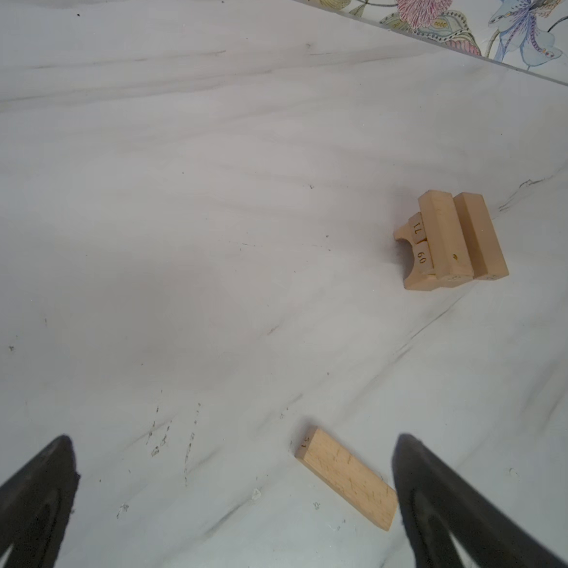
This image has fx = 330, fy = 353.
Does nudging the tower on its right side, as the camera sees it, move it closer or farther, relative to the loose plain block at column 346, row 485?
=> closer
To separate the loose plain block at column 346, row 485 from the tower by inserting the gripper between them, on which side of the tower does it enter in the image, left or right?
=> left
